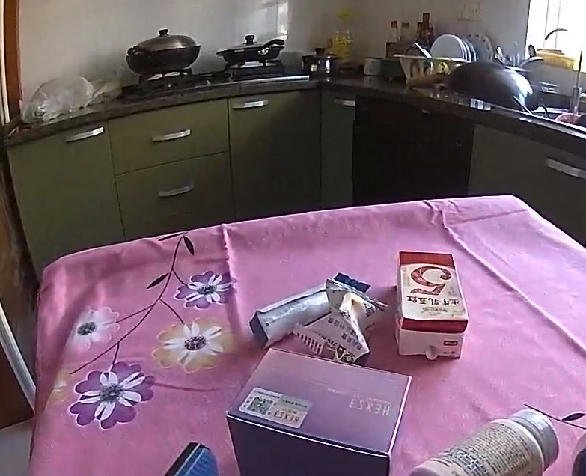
Input: Depth of the surface at x=371, y=165 from the viewer (centimeters)?
Output: 162 cm.
Input: between the surface at x=126, y=219 and the surface at x=150, y=460 which is further from camera
Output: The surface at x=126, y=219.
Input: which of the surface at x=495, y=267 and the surface at x=196, y=111 does the camera see from farther away
Output: The surface at x=196, y=111.
Input: Find which of the surface at x=171, y=220 and the surface at x=84, y=148 lies farther from the camera.
Output: The surface at x=171, y=220.
Input: Determine the distance from the surface at x=150, y=460 to the surface at x=196, y=111. (in centimeters)
Output: 159 cm.
Input: What's the spatial distance between the surface at x=84, y=148 and the surface at x=371, y=165 (centimeters)?
Output: 105 cm.
